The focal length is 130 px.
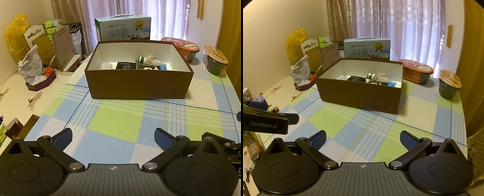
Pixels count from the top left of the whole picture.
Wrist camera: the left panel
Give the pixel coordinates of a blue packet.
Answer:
(162, 67)

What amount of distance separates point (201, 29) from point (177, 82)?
836 mm

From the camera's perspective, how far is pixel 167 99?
0.432 m

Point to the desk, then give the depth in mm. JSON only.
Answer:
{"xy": [116, 122], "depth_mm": 376}

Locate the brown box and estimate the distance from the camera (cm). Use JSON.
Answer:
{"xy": [139, 84], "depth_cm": 39.1}

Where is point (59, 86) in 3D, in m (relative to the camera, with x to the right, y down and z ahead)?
(-0.487, -0.097, 0.950)

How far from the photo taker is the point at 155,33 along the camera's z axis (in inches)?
53.89

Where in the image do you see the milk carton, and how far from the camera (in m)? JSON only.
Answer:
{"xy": [122, 29], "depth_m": 0.555}

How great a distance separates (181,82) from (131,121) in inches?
7.93

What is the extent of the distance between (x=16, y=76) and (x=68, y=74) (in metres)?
0.798

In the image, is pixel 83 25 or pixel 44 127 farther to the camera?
pixel 83 25

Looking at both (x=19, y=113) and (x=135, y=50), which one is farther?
(x=19, y=113)

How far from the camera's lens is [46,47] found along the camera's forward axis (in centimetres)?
99.7

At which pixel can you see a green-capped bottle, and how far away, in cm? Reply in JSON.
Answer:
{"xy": [141, 59], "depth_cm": 51.6}

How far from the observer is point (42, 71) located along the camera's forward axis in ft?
3.329

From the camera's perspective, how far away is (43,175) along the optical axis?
0.045 m

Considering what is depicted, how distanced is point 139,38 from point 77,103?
1.493 feet

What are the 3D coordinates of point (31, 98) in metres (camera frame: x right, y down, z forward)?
(-0.722, 0.005, 0.863)

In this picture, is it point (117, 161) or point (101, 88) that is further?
point (101, 88)

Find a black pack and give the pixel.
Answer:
[126,66]

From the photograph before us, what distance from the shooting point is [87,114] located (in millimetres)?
402

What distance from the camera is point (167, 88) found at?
39.6 centimetres

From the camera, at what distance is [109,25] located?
0.521 metres
